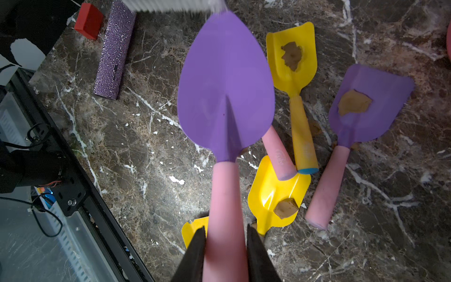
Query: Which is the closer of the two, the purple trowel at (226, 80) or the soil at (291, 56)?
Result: the purple trowel
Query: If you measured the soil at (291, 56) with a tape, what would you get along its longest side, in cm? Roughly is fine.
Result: ~4 cm
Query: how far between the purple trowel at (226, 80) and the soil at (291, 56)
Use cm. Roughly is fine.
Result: ~18 cm
